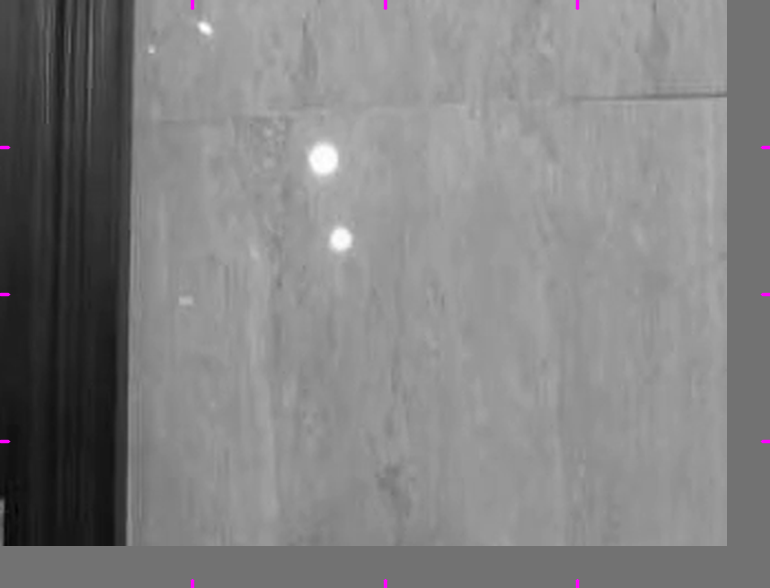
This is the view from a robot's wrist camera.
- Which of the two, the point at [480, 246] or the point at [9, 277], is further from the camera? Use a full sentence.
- Of the point at [480, 246] and the point at [9, 277], the more distant from the viewpoint is the point at [9, 277].
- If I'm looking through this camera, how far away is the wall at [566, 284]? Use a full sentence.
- The range from the camera to the wall at [566, 284] is 41.4 cm.
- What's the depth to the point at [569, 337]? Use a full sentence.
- The point at [569, 337] lies at roughly 40.9 cm from the camera.
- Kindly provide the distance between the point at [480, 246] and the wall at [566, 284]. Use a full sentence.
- The direct distance between the point at [480, 246] and the wall at [566, 284] works out to 5.0 cm.
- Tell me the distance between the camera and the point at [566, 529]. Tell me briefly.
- The point at [566, 529] sits 39.3 cm from the camera.
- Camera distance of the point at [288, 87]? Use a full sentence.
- In camera coordinates, the point at [288, 87] has a depth of 43.5 cm.
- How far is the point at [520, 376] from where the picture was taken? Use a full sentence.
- Along the camera's viewing axis, the point at [520, 376] is 40.6 cm out.
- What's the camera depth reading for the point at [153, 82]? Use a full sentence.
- The picture puts the point at [153, 82] at a depth of 43.6 cm.
